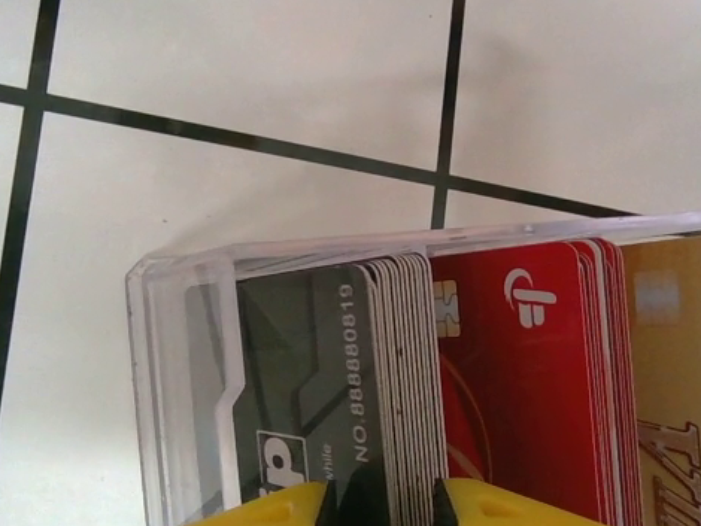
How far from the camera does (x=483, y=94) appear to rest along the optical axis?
0.551ft

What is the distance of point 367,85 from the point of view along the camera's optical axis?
0.158 m

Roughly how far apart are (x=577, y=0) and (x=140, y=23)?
0.414 feet

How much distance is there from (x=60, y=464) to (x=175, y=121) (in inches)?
3.24

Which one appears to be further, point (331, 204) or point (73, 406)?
point (331, 204)

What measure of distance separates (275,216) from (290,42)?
4.5cm

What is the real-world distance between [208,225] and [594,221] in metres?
0.110

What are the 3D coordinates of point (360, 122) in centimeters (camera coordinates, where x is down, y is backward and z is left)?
(-3.7, -15.6, -0.3)

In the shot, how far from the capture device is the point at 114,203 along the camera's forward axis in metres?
0.138

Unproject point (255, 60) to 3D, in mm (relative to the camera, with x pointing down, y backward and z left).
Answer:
(-50, -150, 23)

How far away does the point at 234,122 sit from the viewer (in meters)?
0.147

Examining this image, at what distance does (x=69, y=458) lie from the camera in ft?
0.427

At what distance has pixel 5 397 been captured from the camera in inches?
5.03

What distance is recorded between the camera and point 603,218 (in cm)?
17.6

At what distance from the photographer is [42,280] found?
13.2cm

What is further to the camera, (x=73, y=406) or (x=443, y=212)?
(x=443, y=212)

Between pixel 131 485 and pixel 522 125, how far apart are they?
0.140 m

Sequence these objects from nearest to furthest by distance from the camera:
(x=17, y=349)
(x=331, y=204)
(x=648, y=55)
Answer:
(x=17, y=349) → (x=331, y=204) → (x=648, y=55)

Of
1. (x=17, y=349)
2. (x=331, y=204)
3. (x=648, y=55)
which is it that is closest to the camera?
(x=17, y=349)

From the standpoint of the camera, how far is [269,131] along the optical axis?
0.490ft

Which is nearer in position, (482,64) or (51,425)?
(51,425)

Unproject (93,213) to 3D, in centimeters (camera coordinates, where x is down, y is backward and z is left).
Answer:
(-1.1, -13.6, 5.8)

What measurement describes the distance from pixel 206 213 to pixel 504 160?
8.4 cm
